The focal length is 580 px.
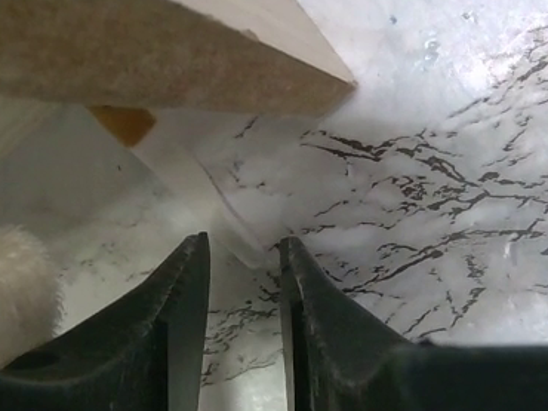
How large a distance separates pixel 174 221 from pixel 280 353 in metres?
0.05

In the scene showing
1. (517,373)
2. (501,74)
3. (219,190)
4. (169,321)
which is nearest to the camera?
(517,373)

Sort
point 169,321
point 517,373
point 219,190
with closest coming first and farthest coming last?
point 517,373, point 169,321, point 219,190

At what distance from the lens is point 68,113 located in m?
0.17

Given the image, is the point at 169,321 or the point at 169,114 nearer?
the point at 169,321

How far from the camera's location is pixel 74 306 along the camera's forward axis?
176 mm

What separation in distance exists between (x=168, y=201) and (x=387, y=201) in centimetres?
6.0

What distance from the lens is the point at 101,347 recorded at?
8.0 cm

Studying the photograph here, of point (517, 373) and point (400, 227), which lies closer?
point (517, 373)

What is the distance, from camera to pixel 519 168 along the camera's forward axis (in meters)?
0.14

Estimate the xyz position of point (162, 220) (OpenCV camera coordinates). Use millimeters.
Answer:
(-32, 4, 164)

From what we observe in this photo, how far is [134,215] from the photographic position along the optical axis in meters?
0.17

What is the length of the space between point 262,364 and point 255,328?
0.01m

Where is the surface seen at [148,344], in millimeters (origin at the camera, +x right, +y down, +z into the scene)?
(-18, 20, 86)

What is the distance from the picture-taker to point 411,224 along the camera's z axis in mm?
146

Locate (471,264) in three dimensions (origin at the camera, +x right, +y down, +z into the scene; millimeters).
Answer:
(48, 14, 143)

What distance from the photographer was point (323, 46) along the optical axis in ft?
0.45

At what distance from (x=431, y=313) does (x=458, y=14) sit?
0.241ft

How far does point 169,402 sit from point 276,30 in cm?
6.9

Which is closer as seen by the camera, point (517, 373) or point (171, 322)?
point (517, 373)

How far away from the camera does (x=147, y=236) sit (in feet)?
0.55

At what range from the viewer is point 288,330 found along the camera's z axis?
0.420 ft

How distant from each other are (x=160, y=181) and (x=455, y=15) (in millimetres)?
88
